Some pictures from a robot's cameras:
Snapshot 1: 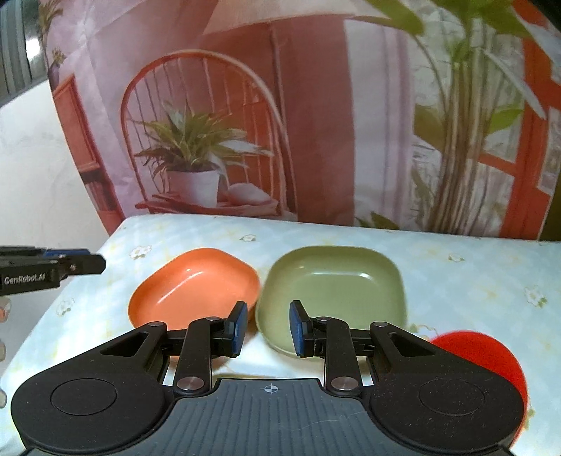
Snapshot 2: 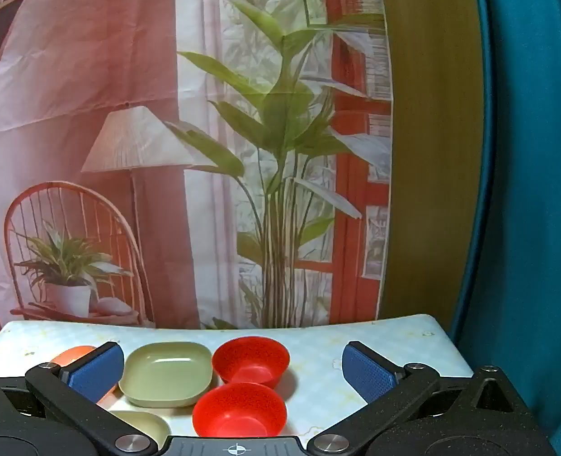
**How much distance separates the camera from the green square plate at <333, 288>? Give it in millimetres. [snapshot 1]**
The green square plate at <333, 288> has a depth from the camera of 291 millimetres.

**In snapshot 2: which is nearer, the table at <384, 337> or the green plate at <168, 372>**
Of the table at <384, 337> and the green plate at <168, 372>, nearest the camera position is the green plate.

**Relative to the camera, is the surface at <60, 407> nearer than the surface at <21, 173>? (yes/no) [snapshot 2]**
Yes.

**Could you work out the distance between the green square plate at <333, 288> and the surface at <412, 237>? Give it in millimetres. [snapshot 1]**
The distance separating the green square plate at <333, 288> and the surface at <412, 237> is roughly 164 millimetres.

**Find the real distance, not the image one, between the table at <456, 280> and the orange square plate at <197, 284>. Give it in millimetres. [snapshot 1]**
The table at <456, 280> and the orange square plate at <197, 284> are 335 millimetres apart.

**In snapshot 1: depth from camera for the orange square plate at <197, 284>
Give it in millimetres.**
The orange square plate at <197, 284> lies at roughly 330 millimetres from the camera.

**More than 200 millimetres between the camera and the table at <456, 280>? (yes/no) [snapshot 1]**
Yes.

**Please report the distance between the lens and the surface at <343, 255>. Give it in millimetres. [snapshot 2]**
The distance from the camera to the surface at <343, 255> is 663 millimetres.

